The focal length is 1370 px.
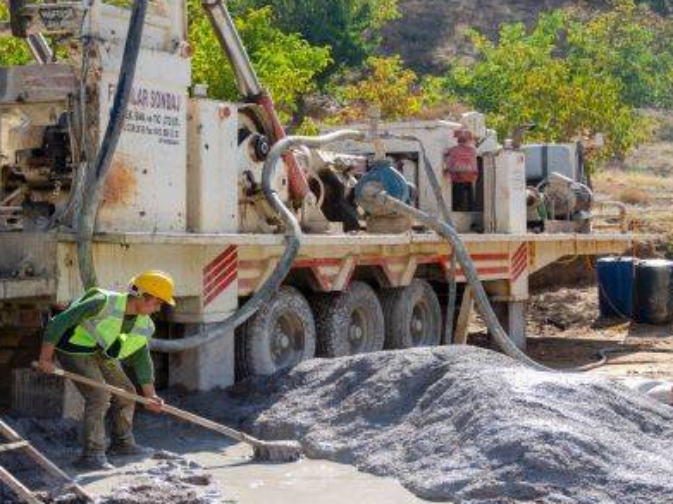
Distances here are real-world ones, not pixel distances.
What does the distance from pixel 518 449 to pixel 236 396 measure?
313 cm

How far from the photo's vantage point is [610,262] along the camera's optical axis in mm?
18529

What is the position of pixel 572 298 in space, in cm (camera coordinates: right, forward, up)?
(353, 2054, -70)

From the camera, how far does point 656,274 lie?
17.9 meters

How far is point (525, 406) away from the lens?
8516 mm

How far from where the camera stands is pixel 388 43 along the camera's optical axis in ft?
166

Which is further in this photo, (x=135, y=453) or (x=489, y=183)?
(x=489, y=183)

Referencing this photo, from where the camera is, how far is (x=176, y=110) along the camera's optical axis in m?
10.1

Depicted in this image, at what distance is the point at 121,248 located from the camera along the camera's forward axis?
9.59 meters

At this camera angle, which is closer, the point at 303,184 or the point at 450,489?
the point at 450,489

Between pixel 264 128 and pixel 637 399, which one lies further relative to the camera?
pixel 264 128

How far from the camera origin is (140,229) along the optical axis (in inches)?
382

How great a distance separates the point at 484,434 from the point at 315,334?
4.07 meters

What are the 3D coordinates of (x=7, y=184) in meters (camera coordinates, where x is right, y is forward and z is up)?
(-2.45, 10.13, 0.50)

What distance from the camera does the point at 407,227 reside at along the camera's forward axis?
43.6 feet

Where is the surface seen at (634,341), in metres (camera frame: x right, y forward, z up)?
(3.75, 17.33, -1.13)

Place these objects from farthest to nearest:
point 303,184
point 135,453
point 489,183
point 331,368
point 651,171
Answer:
1. point 651,171
2. point 489,183
3. point 303,184
4. point 331,368
5. point 135,453

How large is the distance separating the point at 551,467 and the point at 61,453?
2962mm

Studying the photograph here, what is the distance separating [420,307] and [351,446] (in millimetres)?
5301

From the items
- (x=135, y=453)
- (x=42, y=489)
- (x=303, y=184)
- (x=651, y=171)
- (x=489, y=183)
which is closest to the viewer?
(x=42, y=489)

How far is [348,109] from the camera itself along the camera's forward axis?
27820 mm

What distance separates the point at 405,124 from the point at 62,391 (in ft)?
23.0

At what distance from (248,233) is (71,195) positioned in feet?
8.14
